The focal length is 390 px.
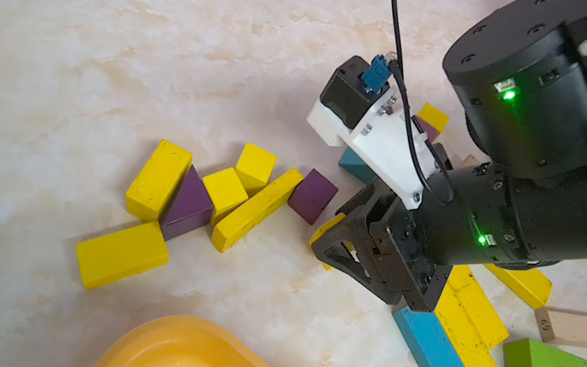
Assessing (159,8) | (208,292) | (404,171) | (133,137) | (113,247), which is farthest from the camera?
(159,8)

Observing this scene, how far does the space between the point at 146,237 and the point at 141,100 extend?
5.52 inches

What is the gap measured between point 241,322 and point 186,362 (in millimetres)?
49

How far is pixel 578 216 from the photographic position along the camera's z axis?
0.619 ft

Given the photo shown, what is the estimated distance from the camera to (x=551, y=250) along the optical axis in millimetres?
204

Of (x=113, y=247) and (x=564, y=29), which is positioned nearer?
(x=564, y=29)

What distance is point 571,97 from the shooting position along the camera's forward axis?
0.16m

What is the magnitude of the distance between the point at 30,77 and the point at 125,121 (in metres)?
0.09

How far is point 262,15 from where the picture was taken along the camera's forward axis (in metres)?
0.48

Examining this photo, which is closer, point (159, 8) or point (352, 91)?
point (352, 91)

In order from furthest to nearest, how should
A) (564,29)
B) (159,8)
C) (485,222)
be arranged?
(159,8), (485,222), (564,29)

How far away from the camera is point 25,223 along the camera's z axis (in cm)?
28.0

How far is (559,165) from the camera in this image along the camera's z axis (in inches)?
6.97

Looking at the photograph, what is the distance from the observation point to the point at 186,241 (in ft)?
1.03

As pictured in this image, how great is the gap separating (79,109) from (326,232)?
24.3 centimetres

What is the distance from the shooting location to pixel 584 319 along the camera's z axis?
0.38m

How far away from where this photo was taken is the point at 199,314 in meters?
0.29

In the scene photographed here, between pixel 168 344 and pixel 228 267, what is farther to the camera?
pixel 228 267

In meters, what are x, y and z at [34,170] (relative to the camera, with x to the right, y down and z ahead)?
(-0.209, -0.010, 0.301)

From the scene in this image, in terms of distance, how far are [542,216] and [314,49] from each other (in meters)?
0.34

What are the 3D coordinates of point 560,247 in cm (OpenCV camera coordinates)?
(13.2, 3.0, 20.1)

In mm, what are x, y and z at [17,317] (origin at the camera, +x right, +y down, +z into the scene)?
(-186, 84, 252)

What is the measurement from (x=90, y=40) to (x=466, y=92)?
360 millimetres
